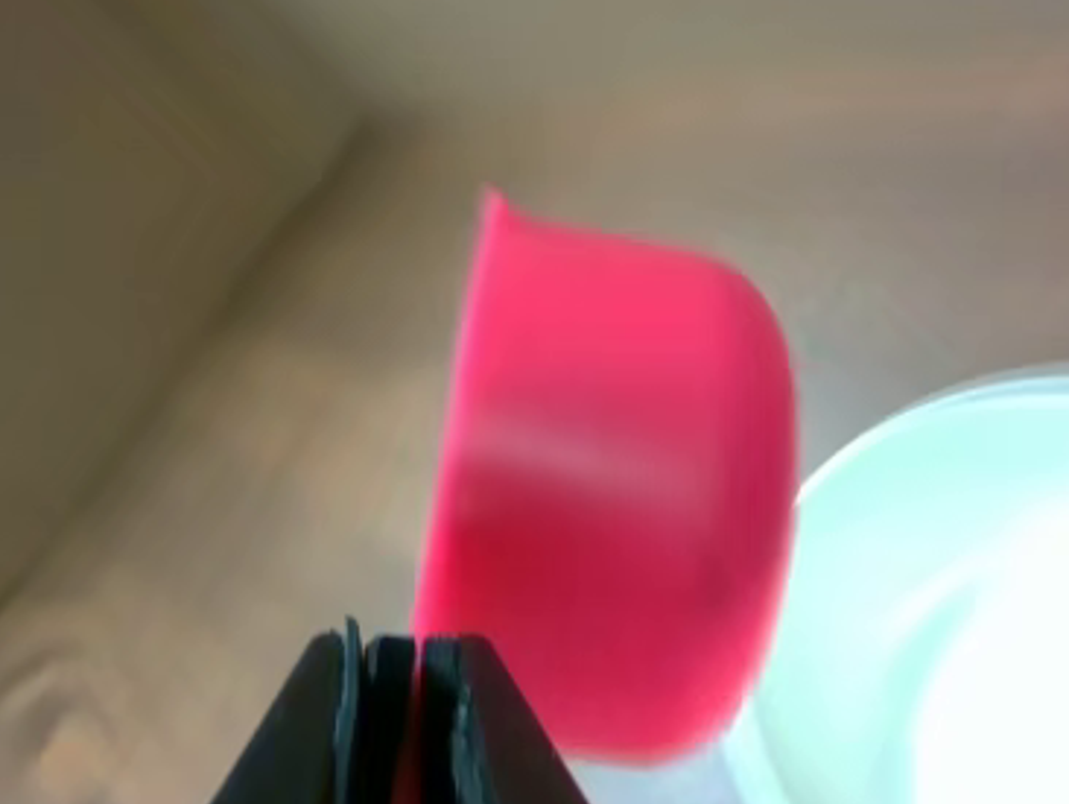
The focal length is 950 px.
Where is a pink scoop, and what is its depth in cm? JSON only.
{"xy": [620, 445], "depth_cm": 11.4}
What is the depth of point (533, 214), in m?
0.696
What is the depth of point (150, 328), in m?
0.886
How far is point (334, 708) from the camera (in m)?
0.075
